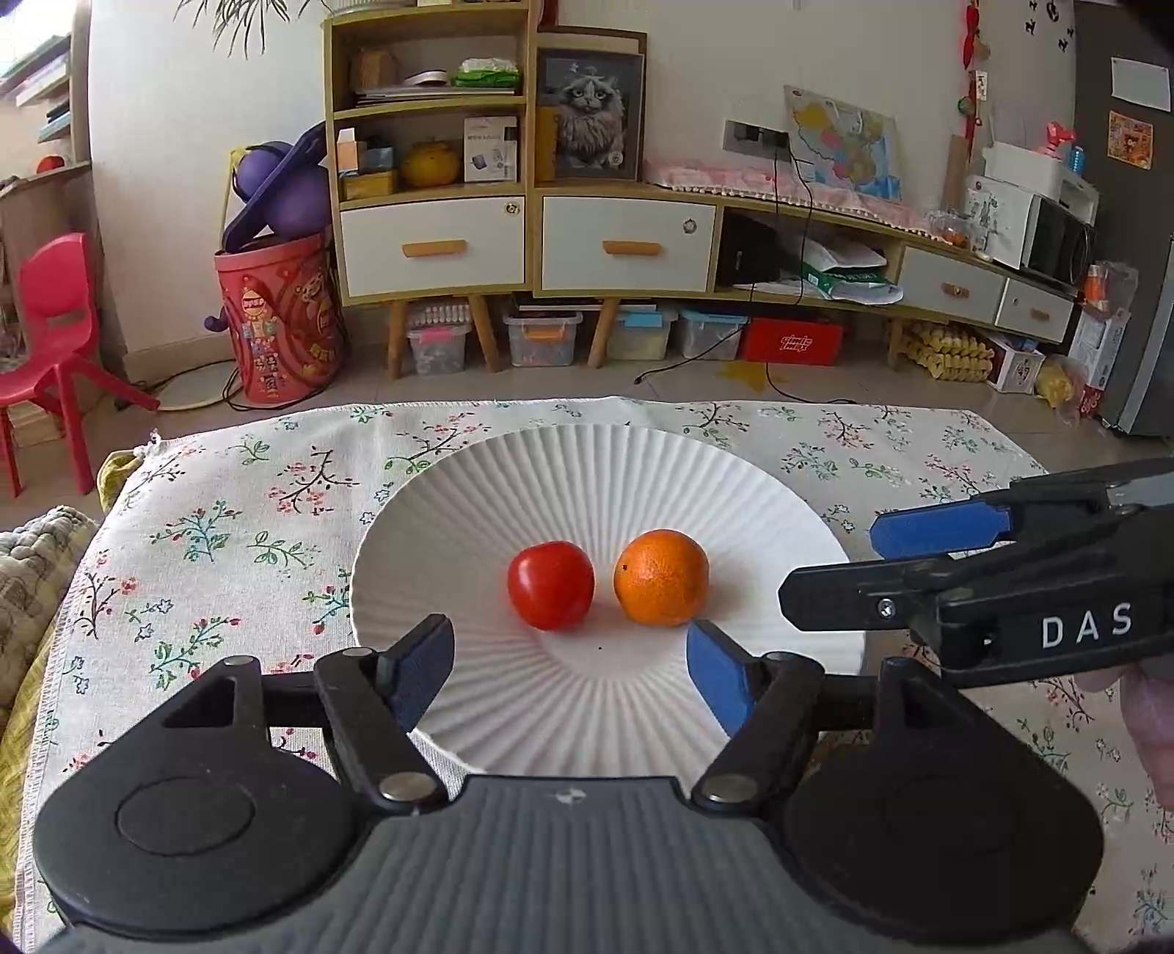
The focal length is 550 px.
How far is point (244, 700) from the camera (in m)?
0.07
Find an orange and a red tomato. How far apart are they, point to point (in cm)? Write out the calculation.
Orange: at (662, 571), depth ≈ 21.9 cm
Red tomato: at (552, 577), depth ≈ 22.2 cm
Offset across the image ≈ 4.5 cm
Depth offset = 22.2 - 21.9 = 0.3 cm
Distance = √(offset across the image² + depth offset²) = √(4.5² + 0.3²) = 4.5 cm
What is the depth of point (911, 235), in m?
1.06
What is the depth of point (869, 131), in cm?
110.0
